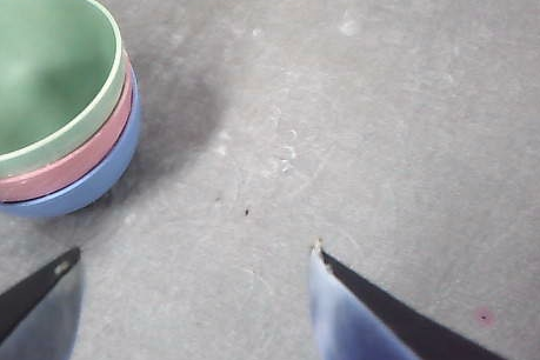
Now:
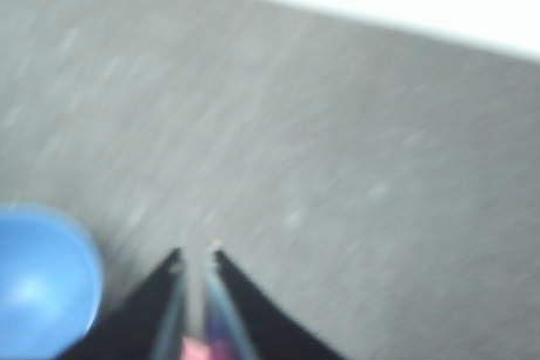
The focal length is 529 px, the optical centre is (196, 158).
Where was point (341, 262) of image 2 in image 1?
[394, 72]
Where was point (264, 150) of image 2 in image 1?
out of view
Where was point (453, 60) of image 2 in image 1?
out of view
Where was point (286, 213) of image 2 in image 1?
[335, 27]
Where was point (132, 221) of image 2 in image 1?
[171, 47]
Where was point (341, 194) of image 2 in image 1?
[400, 2]
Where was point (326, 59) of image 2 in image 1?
out of view
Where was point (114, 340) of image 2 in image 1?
on the gripper
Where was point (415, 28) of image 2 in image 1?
out of view
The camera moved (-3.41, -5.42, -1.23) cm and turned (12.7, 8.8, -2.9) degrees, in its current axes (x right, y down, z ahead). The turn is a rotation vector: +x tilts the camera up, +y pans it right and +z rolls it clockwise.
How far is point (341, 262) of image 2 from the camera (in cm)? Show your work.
Same point in image 1: (394, 72)
Lens distortion: small
With the camera's turn undone = (394, 72) rotated by (-12.7, -8.8, 2.9) degrees = (305, 199)
Parallax in y = 199 - 262 = -63 px
Pixels from centre = 199 - 158 = 41 px
Depth = (focal length * move down - pixels from centre * move ahead) / parallax = (529 * (-5.42) - 41 * (-1.23)) / (-63) = (-2867.18 - (-50.43)) / (-63) = -2816.75 / (-63) = 44.7 cm
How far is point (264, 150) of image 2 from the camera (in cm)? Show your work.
Same point in image 1: out of view, so can't triangulate
Depth ≈ 54.1 cm
